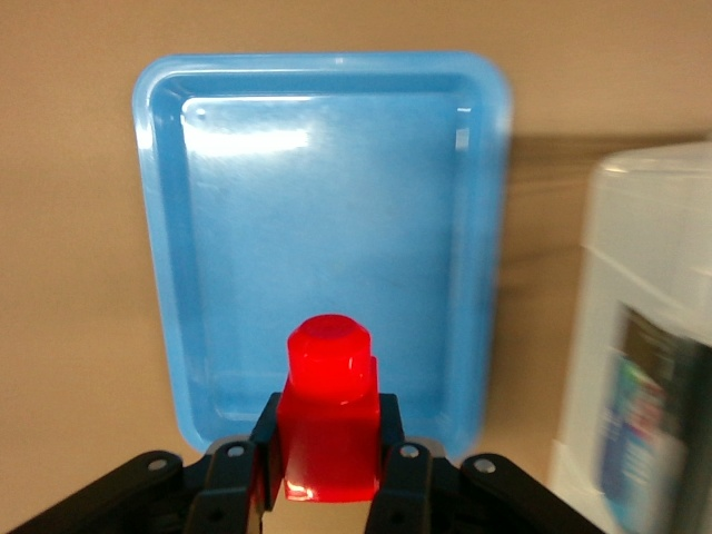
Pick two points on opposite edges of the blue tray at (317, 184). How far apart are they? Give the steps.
Physical size ≈ 26.2 cm
Edge pixels: (152, 254), (496, 254)
Size in the image = 496 − 152 = 344 px
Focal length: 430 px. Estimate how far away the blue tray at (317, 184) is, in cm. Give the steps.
Distance from the camera = focal length × physical size ÷ size in the image = 430 × 26.2 ÷ 344 = 32.8 cm
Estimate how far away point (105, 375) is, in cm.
39.6
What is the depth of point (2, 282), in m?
0.371
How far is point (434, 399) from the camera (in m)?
0.386
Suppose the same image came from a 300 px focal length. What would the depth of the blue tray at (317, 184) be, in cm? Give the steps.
Distance from the camera = focal length × physical size ÷ size in the image = 300 × 26.2 ÷ 344 = 22.8 cm
